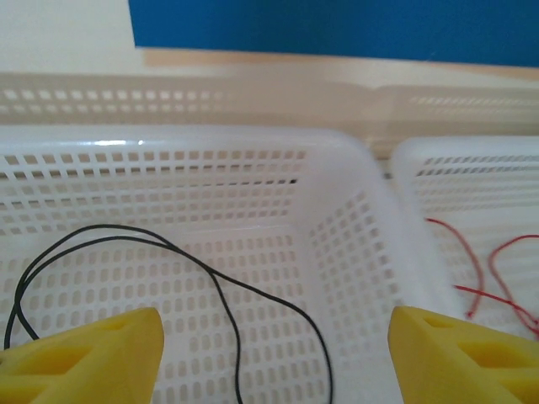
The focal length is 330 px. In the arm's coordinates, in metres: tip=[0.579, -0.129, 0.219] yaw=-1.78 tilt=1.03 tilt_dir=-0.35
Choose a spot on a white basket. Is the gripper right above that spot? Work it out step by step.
White basket: at (476, 184)
Going straight down, the gripper lands at: (218, 378)
Gap right in the image: about 0.247 m
Gap up in the image: about 0.177 m
Image right, in the arm's axes = (cos(yaw), sin(yaw)) = (cos(-1.78), sin(-1.78)) = (-0.208, -0.978)
Image up, in the arm's axes = (-sin(yaw), cos(yaw)) = (0.978, -0.208)
Move = gap right * image right + gap up * image up = 0.247 * (-0.208, -0.978) + 0.177 * (0.978, -0.208) = (0.122, -0.278) m
New position = tip + move = (0.579, -0.129) + (0.122, -0.278) = (0.701, -0.407) m
Length of the move = sqrt(0.122^2 + (-0.278)^2) = 0.304 m
Lined up (within 0.02 m)? 0.304 >= 0.02, so no
